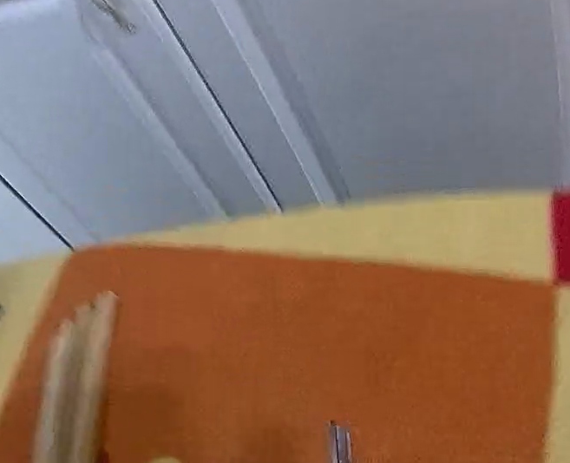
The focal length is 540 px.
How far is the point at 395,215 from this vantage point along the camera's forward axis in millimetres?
218

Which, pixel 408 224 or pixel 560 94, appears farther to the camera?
pixel 560 94

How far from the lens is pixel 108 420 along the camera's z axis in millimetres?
210

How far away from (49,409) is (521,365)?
202 millimetres

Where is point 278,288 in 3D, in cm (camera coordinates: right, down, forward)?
(-0.2, 2.3, 21.7)

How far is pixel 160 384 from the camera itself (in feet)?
0.690

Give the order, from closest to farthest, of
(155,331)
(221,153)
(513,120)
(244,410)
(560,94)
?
(244,410)
(155,331)
(560,94)
(513,120)
(221,153)

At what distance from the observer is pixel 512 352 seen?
0.517 feet

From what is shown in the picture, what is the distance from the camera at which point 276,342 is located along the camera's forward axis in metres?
0.200

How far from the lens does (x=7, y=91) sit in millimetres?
628

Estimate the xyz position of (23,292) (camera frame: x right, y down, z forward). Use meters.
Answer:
(-0.165, 0.030, 0.309)

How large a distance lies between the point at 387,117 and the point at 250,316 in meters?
0.361

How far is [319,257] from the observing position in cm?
21.9

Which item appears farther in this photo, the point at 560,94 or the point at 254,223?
the point at 560,94

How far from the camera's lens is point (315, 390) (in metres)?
0.179

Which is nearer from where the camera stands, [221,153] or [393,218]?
[393,218]

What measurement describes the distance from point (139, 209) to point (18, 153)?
0.213 metres

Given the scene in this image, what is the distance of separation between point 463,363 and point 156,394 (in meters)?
0.123

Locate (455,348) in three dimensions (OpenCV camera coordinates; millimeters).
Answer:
(56, 38, 167)

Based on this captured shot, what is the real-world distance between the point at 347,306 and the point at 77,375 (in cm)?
13.0

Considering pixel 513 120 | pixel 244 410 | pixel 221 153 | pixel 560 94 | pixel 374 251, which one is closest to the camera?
pixel 244 410

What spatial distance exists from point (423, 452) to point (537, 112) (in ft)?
1.323

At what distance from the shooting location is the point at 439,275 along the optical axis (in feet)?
0.621
